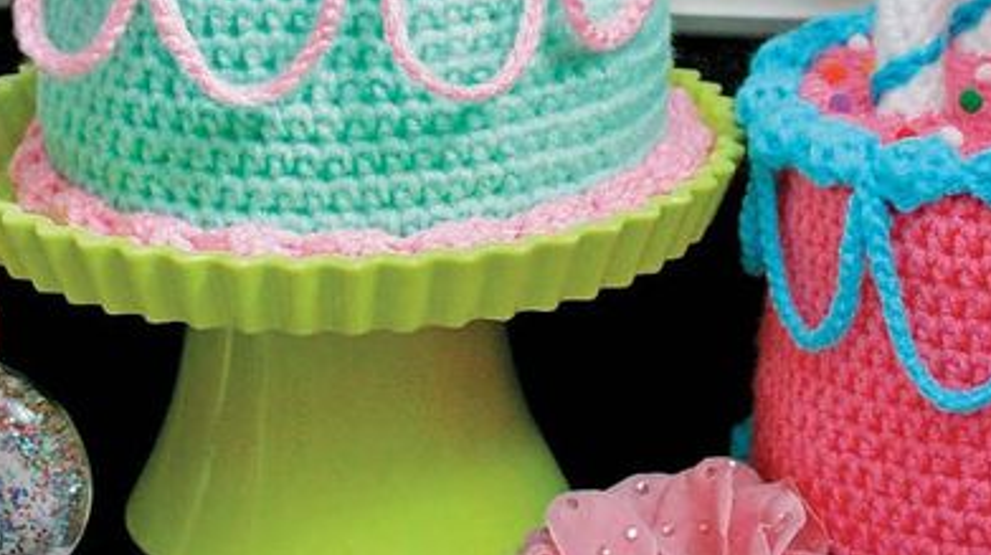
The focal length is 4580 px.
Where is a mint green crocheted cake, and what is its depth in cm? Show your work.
Location: (358, 82)
Opposite edges: (44, 77), (667, 67)
Span in pixels = sqrt((667 - 44)^2 + (77 - 67)^2) = 623 px
Actual span ≈ 14.7 cm
Depth = focal length * actual span / span in pixels = 4580 * 14.7 / 623 = 108.1 cm
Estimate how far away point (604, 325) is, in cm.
123.4
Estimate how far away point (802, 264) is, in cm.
111.3
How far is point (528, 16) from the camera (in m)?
1.07
